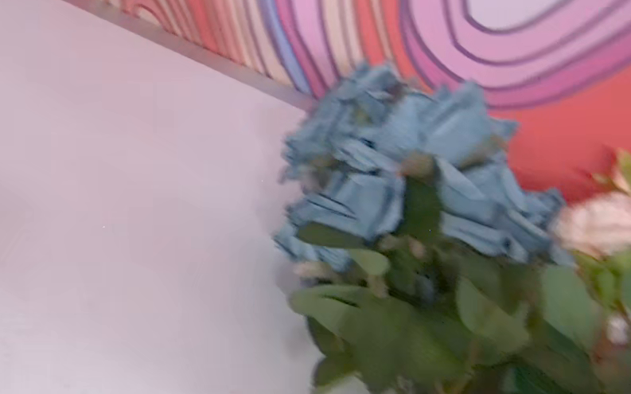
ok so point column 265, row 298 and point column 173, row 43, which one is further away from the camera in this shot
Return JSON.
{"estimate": "point column 173, row 43"}

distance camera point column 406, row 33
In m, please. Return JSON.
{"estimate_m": 0.464}

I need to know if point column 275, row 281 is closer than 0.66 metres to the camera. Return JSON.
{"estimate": true}

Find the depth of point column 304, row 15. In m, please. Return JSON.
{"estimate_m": 0.470}

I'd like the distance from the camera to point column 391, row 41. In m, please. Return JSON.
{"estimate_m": 0.470}

